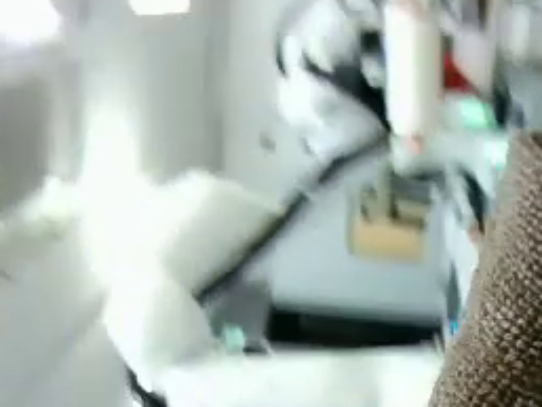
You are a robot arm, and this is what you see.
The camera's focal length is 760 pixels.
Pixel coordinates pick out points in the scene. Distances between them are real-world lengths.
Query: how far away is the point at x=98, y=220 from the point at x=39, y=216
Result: The direct distance between the point at x=39, y=216 and the point at x=98, y=220 works out to 60 cm.
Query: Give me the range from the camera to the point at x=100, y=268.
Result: From the viewpoint of this photo, the point at x=100, y=268 is 379 cm away.
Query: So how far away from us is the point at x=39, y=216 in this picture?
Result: Seen from the camera, the point at x=39, y=216 lies at a depth of 316 cm.
